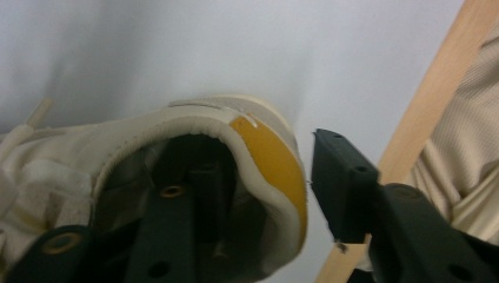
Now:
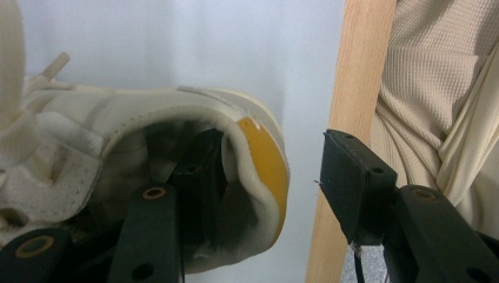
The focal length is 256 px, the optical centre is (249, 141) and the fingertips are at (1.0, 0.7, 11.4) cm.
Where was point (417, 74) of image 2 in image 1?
[462, 125]
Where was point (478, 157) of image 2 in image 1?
[494, 223]
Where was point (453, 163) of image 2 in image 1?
[467, 222]
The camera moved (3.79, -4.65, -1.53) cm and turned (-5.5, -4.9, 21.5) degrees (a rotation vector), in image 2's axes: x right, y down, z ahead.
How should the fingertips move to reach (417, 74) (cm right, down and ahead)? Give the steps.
Same point in image 1: (462, 125)
Lens distortion: small
With the camera's turn undone = (462, 125) rotated by (5.5, 4.9, -21.5) degrees = (480, 8)
Disparity in y = 8 - 74 = -66 px
Pixels from centre = 8 - 141 = -133 px
Depth = (focal length * move down - pixels from centre * move ahead) / disparity = (256 * (-4.65) - (-133) * (-1.53)) / (-66) = (-1190.4 - 203.49) / (-66) = -1393.89 / (-66) = 21.1 cm
Right of the camera = (x - centre x) * depth / focal length = (417 - 249) * 21.1 / 256 = 13.8 cm
Down from the camera = (y - centre y) * depth / focal length = (74 - 141) * 21.1 / 256 = -5.5 cm
Offset = (right, down, depth) - fingertips = (13.8, -5.5, 21.1) - (1.0, 0.7, 11.4) = (12.8, -6.2, 9.7) cm
Would the fingertips close on that exact spot? no
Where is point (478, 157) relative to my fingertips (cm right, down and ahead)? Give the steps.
Same point in image 1: (494, 223)
Lens distortion: small
With the camera's turn undone = (494, 223) rotated by (5.5, 4.9, -21.5) degrees = (547, 97)
Disparity in x = 547 - 478 = 69 px
Pixels from centre = 547 - 249 = 298 px
Depth = (focal length * move right - pixels from centre * move ahead) / disparity = (256 * 3.79 - 298 * (-1.53)) / 69 = (970.24 - (-455.94)) / 69 = 1426.18 / 69 = 20.7 cm
Right of the camera: about 18.7 cm
Down from the camera: about 1.3 cm
Offset = (right, down, depth) - fingertips = (18.7, 1.3, 20.7) - (1.0, 0.7, 11.4) = (17.7, 0.6, 9.3) cm
Would the fingertips close on that exact spot? no
